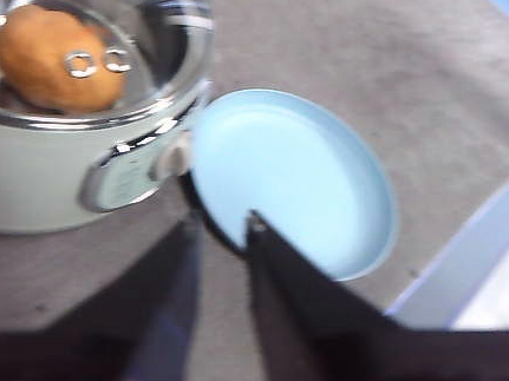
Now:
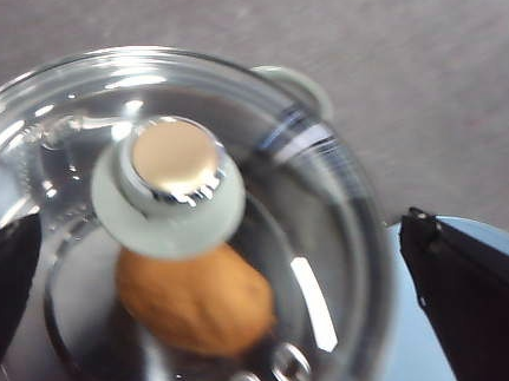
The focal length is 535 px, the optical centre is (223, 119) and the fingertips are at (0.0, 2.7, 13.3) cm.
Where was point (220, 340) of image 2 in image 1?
[72, 88]
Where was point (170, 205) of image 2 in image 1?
out of view
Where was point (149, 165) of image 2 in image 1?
out of view
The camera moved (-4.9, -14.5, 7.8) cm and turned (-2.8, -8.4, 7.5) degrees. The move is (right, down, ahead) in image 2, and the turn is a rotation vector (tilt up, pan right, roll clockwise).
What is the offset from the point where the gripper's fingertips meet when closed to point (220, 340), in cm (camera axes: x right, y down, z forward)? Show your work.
Match in image 1: (72, 88)
Lens distortion: small
Without the rotation = (72, 88) rotated by (2.8, 8.4, -7.5) degrees = (149, 77)
Shift in y = 77 - 340 = -263 px
Pixels from centre = 77 - 119 = -42 px
Depth = (focal length * move down - pixels from centre * move ahead) / shift = (535 * (-14.5) - (-42) * 7.8) / (-263) = (-7757.5 - (-327.6)) / (-263) = -7429.9 / (-263) = 28.3 cm
Right of the camera = (x - centre x) * depth / focal length = (220 - 223) * 28.3 / 535 = -0.2 cm
Down from the camera = (y - centre y) * depth / focal length = (340 - 119) * 28.3 / 535 = 11.7 cm
Offset = (right, down, depth) - fingertips = (-0.2, 11.7, 28.3) - (0.0, 2.7, 13.3) = (-0.2, 9.0, 15.0) cm
Is that point where the fingertips would close? no
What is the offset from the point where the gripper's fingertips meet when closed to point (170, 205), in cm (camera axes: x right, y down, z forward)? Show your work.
Match in image 1: out of view, so can't triangulate
Depth by eye ≈ 23.1 cm
Right of the camera = (x - centre x) * depth / focal length = (170 - 223) * 23.1 / 535 = -2.3 cm
Down from the camera = (y - centre y) * depth / focal length = (205 - 119) * 23.1 / 535 = 3.7 cm
Offset = (right, down, depth) - fingertips = (-2.3, 3.7, 23.1) - (0.0, 2.7, 13.3) = (-2.3, 1.0, 9.8) cm
Is that point where the fingertips would close? no
